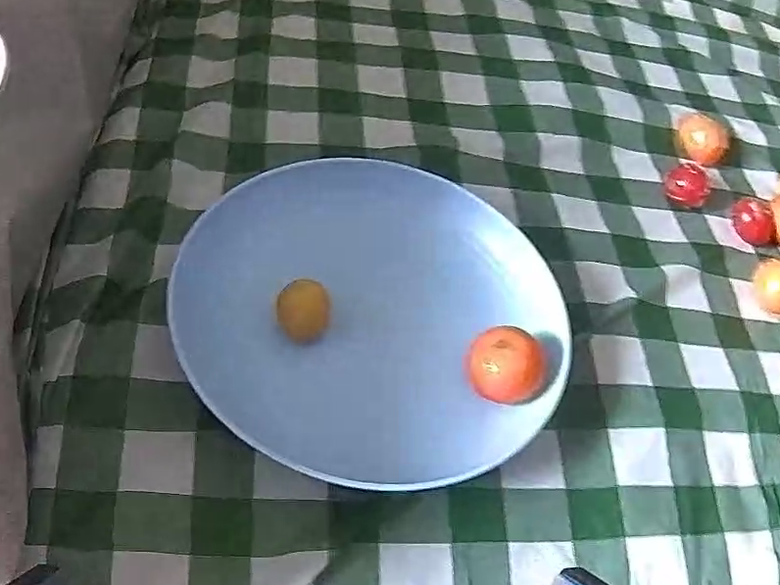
Suppose someone rolled the red fruit @ (753, 214) directly at the larger orange fruit @ (508, 365). Would it head toward the right or left of the photo?
a) left b) right
a)
Which half, bottom or top, does the larger orange fruit @ (508, 365) occupy after the frame is given a three-quarter turn anticlockwise?
a) bottom b) top
a)
Counting pixel columns from the left edge, does the red fruit @ (753, 214) come before the middle column?
a) no b) yes
a)
